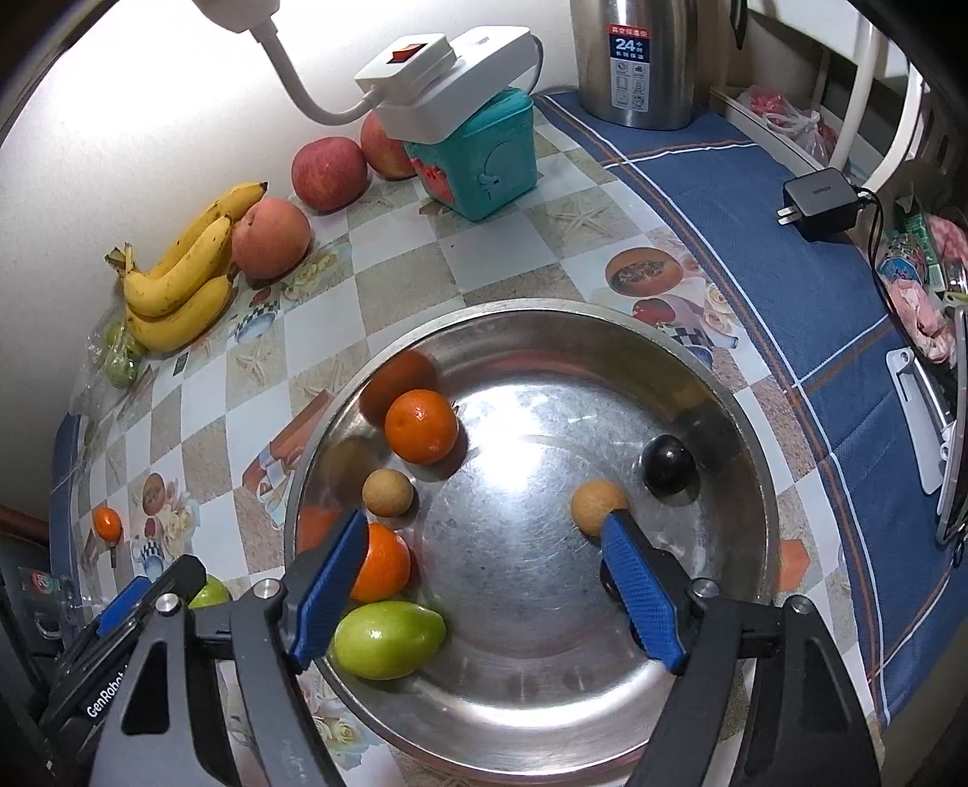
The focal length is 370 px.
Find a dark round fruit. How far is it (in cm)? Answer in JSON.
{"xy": [667, 465], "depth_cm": 14.9}
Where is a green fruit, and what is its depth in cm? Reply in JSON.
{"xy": [388, 639], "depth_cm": 13.7}
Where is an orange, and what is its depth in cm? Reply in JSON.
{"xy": [422, 425], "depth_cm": 17.0}
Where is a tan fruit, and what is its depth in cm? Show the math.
Position in the image: (388, 492)
Edges: (388, 468), (388, 517)
Apparent span = 517 - 468 = 49 px
Physical span ~ 2.5 cm
Depth = focal length * physical span / apparent span = 370 * 2.5 / 49 = 18.9 cm
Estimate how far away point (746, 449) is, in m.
0.13
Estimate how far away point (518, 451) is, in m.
0.19
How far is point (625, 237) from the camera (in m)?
0.22
